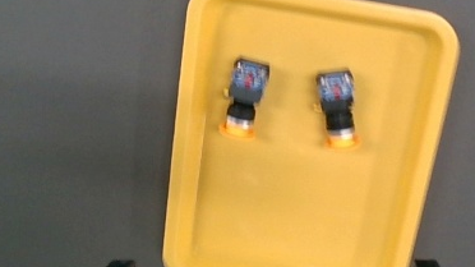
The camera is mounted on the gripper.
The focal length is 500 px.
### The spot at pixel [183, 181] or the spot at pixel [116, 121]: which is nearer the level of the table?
The spot at pixel [116, 121]

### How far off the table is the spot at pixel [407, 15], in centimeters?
2.8 centimetres

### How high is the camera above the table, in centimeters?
51.4 centimetres

